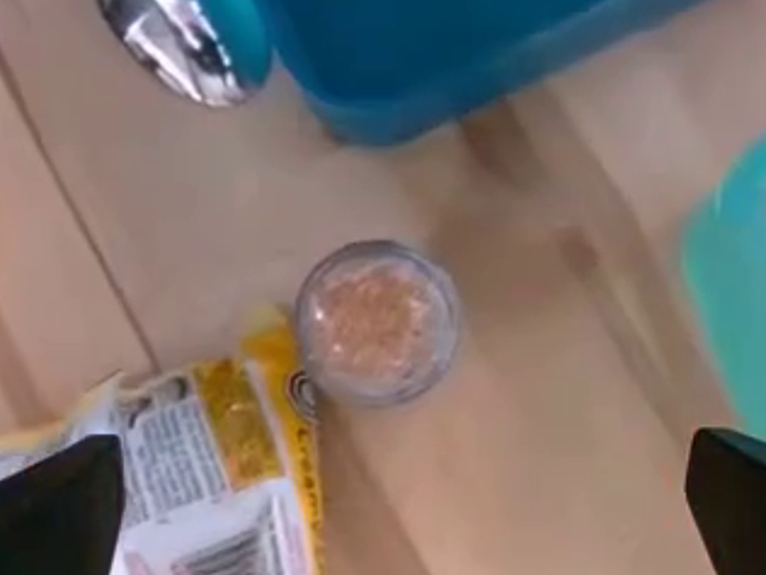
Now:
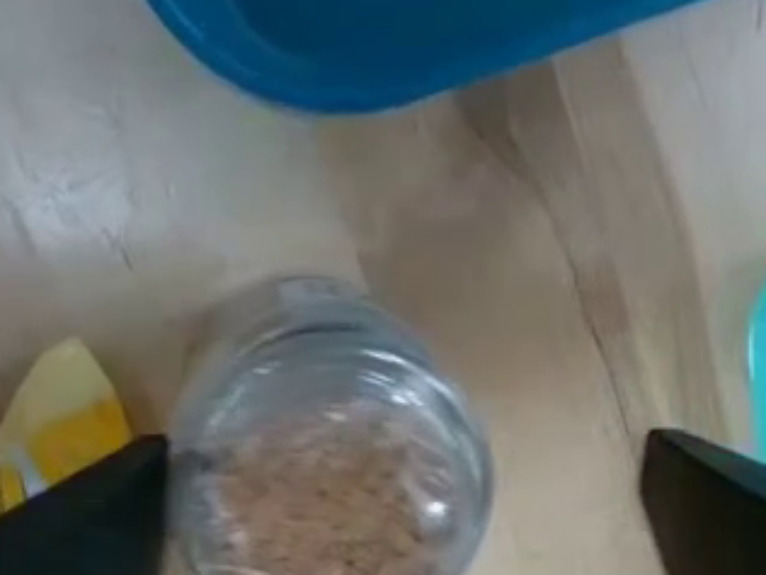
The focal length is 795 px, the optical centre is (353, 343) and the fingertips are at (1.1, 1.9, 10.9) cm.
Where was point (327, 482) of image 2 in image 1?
[370, 300]
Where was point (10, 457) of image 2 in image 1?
[233, 350]
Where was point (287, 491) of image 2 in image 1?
[349, 304]
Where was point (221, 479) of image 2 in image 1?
[320, 298]
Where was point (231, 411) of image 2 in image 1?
[324, 272]
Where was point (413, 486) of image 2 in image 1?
[412, 301]
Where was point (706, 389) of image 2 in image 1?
[668, 315]
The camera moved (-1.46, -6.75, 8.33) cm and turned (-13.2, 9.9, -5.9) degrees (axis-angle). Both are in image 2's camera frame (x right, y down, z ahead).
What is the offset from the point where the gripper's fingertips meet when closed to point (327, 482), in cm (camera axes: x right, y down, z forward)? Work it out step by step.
In image 1: (370, 300)
Lens distortion: small
Corrected for the turn = (370, 300) rotated by (13.2, -9.9, 5.9) degrees = (244, 104)
Disparity in y = 104 − 482 = -378 px
Pixels from centre = 104 − 343 = -239 px
Depth = (focal length × move down − pixels from centre × move ahead) ÷ disparity = (795 × (-6.75) − (-239) × 8.33) ÷ (-378) = (-5366.25 − (-1990.87)) ÷ (-378) = -3375.38 ÷ (-378) = 8.9 cm
Right of the camera = (x − centre x) × depth ÷ focal length = (327 − 353) × 8.9 ÷ 795 = -0.3 cm
Down from the camera = (y − centre y) × depth ÷ focal length = (482 − 343) × 8.9 ÷ 795 = 1.6 cm
From the fingertips = (right, down, depth) − fingertips = (-0.3, 1.6, 8.9) − (1.1, 1.9, 10.9) = (-1.4, -0.3, -2.0) cm
Would the fingertips close on that exact spot? yes
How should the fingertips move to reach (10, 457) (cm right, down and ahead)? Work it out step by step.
In image 1: (233, 350)
Lens distortion: small
Corrected for the turn = (233, 350) rotated by (13.2, -9.9, 5.9) degrees = (91, 139)
Disparity in y = 139 − 457 = -318 px
Pixels from centre = 139 − 343 = -204 px
Depth = (focal length × move down − pixels from centre × move ahead) ÷ disparity = (795 × (-6.75) − (-204) × 8.33) ÷ (-318) = (-5366.25 − (-1699.32)) ÷ (-318) = -3666.93 ÷ (-318) = 11.5 cm
Right of the camera = (x − centre x) × depth ÷ focal length = (10 − 353) × 11.5 ÷ 795 = -5.0 cm
Down from the camera = (y − centre y) × depth ÷ focal length = (457 − 343) × 11.5 ÷ 795 = 1.6 cm
From the fingertips = (right, down, depth) − fingertips = (-5.0, 1.6, 11.5) − (1.1, 1.9, 10.9) = (-6.1, -0.3, 0.6) cm
Would the fingertips close on that exact spot? no
